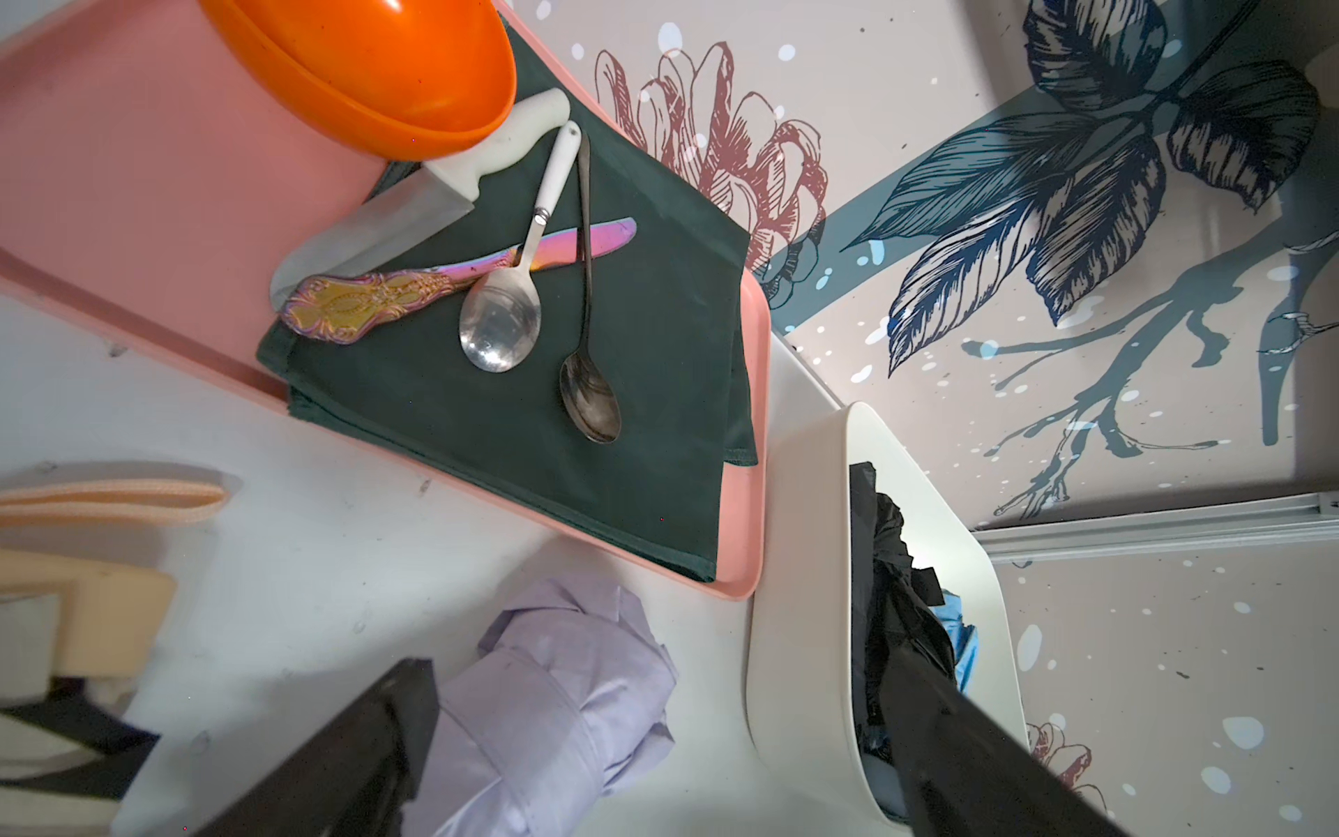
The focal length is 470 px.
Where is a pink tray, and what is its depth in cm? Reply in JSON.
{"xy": [164, 181], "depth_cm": 15.9}
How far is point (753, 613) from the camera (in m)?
0.32
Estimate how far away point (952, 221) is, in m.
0.42
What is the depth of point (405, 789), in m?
0.08
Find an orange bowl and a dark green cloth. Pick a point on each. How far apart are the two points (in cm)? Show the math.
Orange bowl: pixel (397, 74), depth ≈ 20.7 cm
Dark green cloth: pixel (397, 390), depth ≈ 19.2 cm
Difference in the image plane ≈ 13.2 cm
Depth difference = 20.7 - 19.2 = 1.5 cm
Straight-line distance = √(difference in the image plane² + depth difference²) = √(13.2² + 1.5²) = 13.3 cm
